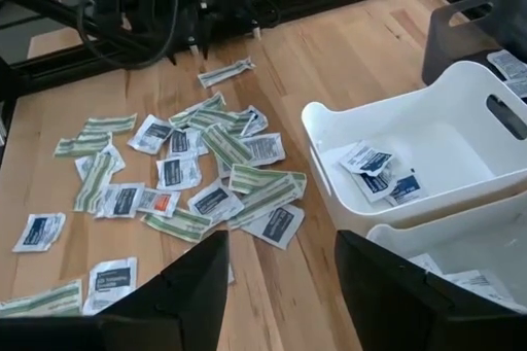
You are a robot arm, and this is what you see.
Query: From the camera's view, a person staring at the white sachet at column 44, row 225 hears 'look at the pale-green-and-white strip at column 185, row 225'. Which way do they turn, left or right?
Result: right
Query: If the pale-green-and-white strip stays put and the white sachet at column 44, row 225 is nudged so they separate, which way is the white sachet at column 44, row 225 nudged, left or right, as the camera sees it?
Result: left
